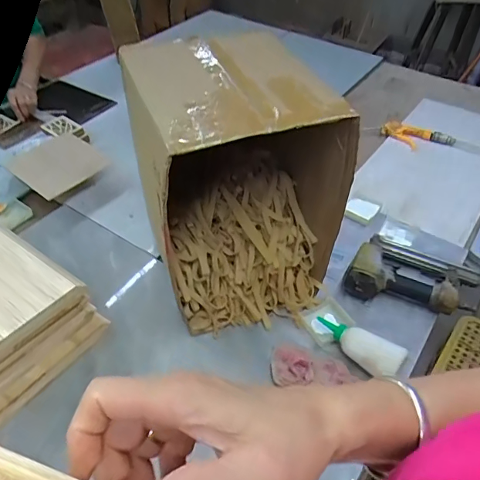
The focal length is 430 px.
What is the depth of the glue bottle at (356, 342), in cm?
72.2
